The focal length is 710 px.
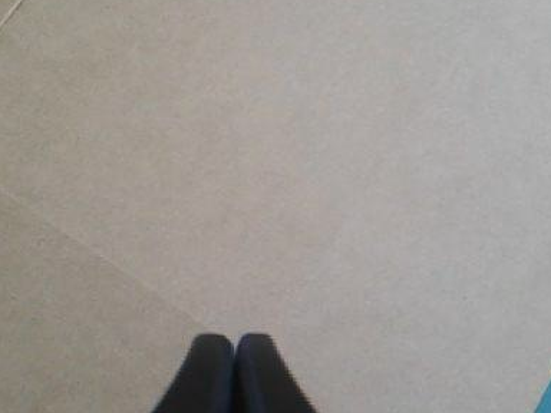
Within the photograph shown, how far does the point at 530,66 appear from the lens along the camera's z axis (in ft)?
1.053

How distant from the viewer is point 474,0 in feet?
1.076

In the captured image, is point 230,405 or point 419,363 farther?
point 419,363

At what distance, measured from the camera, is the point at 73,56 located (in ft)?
1.048

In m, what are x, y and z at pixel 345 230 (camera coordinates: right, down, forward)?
(0.029, 0.010, 0.303)

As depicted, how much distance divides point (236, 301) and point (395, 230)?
0.074m

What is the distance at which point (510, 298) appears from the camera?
0.298 metres

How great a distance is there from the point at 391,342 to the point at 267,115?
110mm

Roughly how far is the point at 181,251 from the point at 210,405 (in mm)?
209

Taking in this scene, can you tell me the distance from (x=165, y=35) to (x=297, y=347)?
5.99 inches

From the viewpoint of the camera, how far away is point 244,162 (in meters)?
0.309

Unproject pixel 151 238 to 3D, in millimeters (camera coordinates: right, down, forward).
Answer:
(-53, 14, 301)

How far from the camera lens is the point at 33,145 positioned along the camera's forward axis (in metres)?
0.309

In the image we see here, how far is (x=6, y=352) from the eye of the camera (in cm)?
28.9

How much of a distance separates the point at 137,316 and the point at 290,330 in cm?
6.4

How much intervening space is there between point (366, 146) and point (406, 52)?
48mm

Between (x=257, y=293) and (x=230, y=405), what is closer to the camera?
(x=230, y=405)

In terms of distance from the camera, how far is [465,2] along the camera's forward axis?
0.328 meters

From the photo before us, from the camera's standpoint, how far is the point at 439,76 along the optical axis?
1.047ft

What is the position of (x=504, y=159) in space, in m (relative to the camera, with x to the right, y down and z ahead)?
(0.097, -0.020, 0.311)
